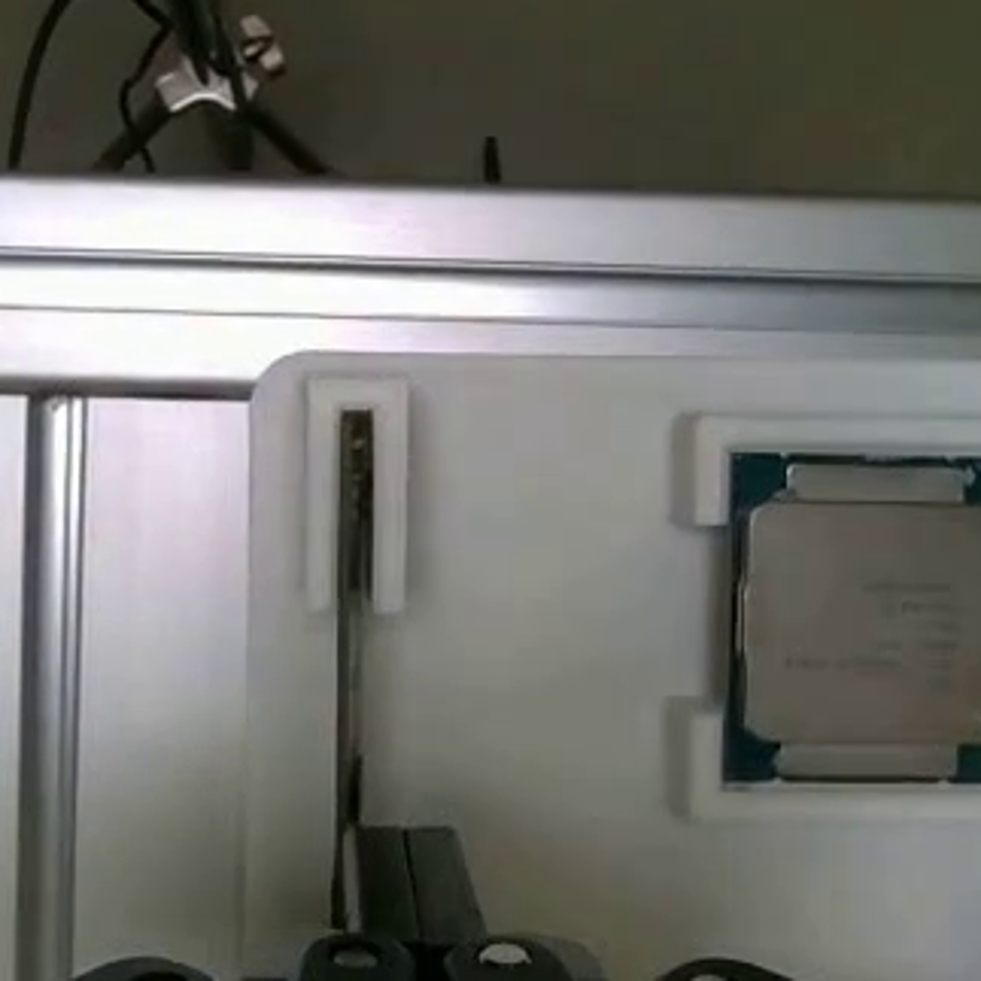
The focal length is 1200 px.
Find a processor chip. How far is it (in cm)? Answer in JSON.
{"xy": [876, 563], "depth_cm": 18.5}
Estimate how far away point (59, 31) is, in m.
1.048
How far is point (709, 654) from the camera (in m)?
0.196
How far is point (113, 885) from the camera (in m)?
0.203
